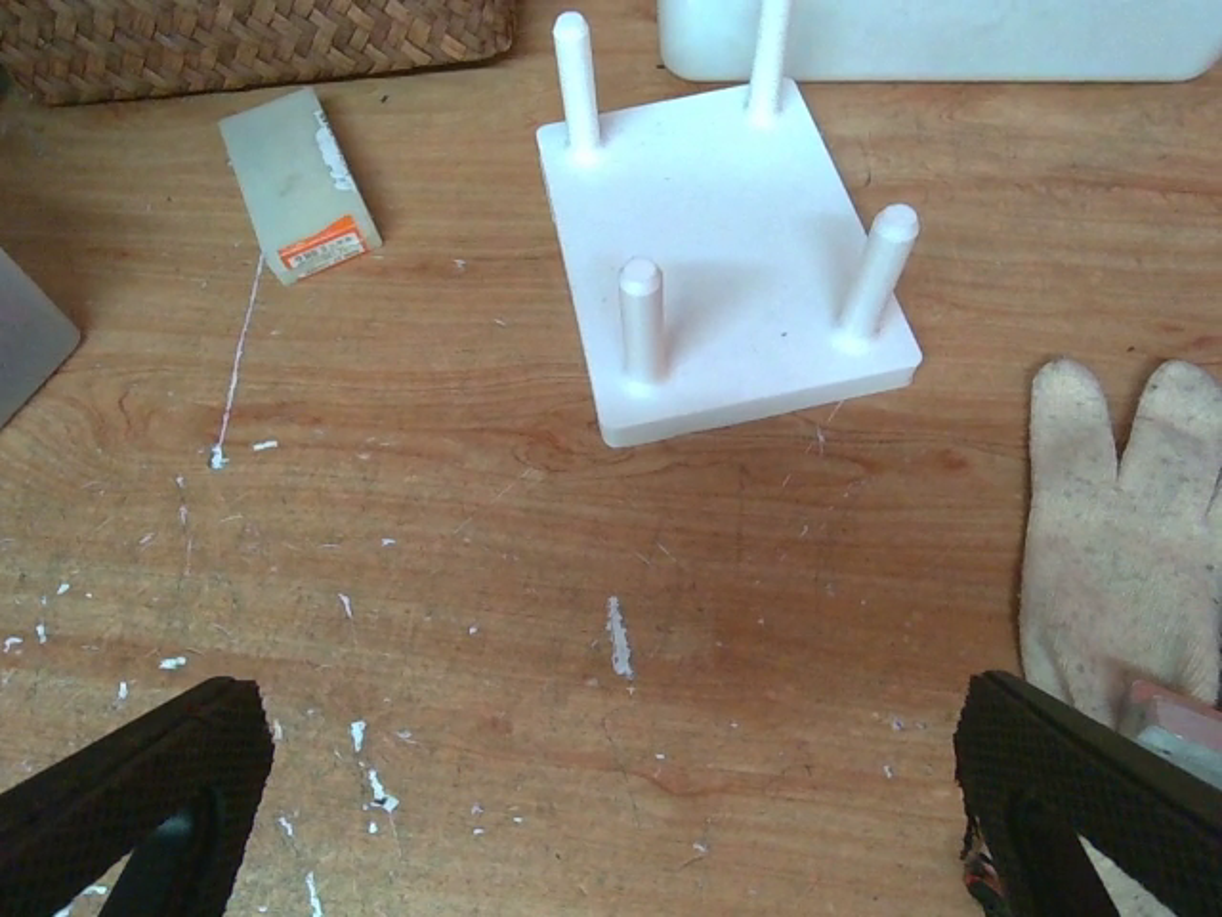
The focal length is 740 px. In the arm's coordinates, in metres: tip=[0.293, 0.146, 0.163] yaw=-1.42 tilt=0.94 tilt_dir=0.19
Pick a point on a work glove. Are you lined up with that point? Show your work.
Work glove: at (1127, 535)
Spot straight below the gripper: (644, 782)
Offset right in the image ≈ 0.162 m
Offset up in the image ≈ 0.075 m
Image right, in the arm's axes = (cos(yaw), sin(yaw)) = (cos(-1.42), sin(-1.42)) = (0.150, -0.989)
Image up, in the arm's axes = (-sin(yaw), cos(yaw)) = (0.989, 0.150)
Move = offset right × image right + offset up × image up = 0.162 × (0.150, -0.989) + 0.075 × (0.989, 0.150) = (0.098, -0.149) m
Target = tip + move = (0.293, 0.146) + (0.098, -0.149) = (0.391, -0.003) m
Distance to move = √(0.098² + (-0.149)²) = 0.178 m
Lined up (within 0.02 m)? 0.178 ≥ 0.02, so no
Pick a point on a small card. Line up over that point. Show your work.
Small card: at (302, 182)
Spot straight below the gripper: (644, 782)
Offset right in the image ≈ -0.146 m
Offset up in the image ≈ 0.240 m
Image right, in the arm's axes = (cos(yaw), sin(yaw)) = (cos(-1.42), sin(-1.42)) = (0.150, -0.989)
Image up, in the arm's axes = (-sin(yaw), cos(yaw)) = (0.989, 0.150)
Move = offset right × image right + offset up × image up = -0.146 × (0.150, -0.989) + 0.240 × (0.989, 0.150) = (0.215, 0.180) m
Target = tip + move = (0.293, 0.146) + (0.215, 0.180) = (0.508, 0.326) m
Distance to move = √(0.215² + 0.180²) = 0.280 m
Lined up already (within 0.02 m)? 0.280 ≥ 0.02, so no
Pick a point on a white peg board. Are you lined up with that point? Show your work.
White peg board: at (715, 268)
Spot straight below the gripper: (644, 782)
Offset right in the image ≈ 0.032 m
Offset up in the image ≈ 0.184 m
Image right, in the arm's axes = (cos(yaw), sin(yaw)) = (cos(-1.42), sin(-1.42)) = (0.150, -0.989)
Image up, in the arm's axes = (-sin(yaw), cos(yaw)) = (0.989, 0.150)
Move = offset right × image right + offset up × image up = 0.032 × (0.150, -0.989) + 0.184 × (0.989, 0.150) = (0.187, -0.004) m
Target = tip + move = (0.293, 0.146) + (0.187, -0.004) = (0.480, 0.142) m
Distance to move = √(0.187² + (-0.004)²) = 0.187 m
Lined up (within 0.02 m)? 0.187 ≥ 0.02, so no
